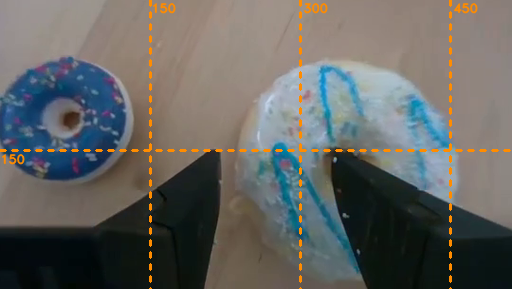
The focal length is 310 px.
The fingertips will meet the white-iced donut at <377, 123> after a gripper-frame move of 4.0 cm to the right, 1.3 cm up and 1.0 cm forward.
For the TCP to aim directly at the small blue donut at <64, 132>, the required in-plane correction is 7.8 cm to the left and 1.0 cm up.
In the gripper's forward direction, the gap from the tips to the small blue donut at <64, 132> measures 0.9 cm.
